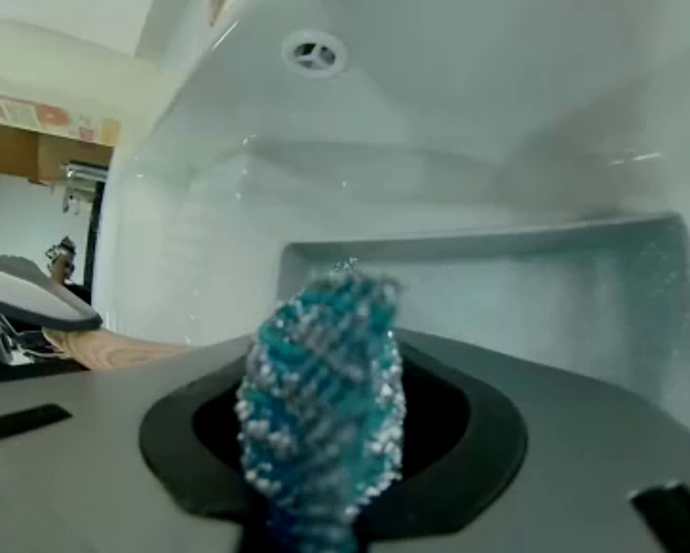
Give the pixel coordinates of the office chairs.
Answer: office chairs not found
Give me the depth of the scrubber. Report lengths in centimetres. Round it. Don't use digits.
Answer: seven centimetres
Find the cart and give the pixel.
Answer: not in the image
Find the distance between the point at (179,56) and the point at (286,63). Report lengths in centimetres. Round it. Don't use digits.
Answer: eleven centimetres
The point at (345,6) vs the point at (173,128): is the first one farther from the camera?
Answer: no
